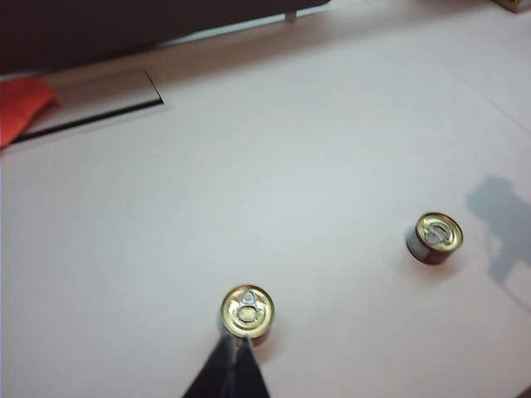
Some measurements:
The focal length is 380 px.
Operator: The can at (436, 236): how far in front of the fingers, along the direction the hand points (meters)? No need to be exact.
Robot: 0.31 m or so.
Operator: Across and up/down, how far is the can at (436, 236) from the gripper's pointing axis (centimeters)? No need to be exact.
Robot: Move the gripper 20 cm right and 18 cm down.
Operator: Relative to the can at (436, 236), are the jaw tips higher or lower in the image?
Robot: The jaw tips are lower in the image.
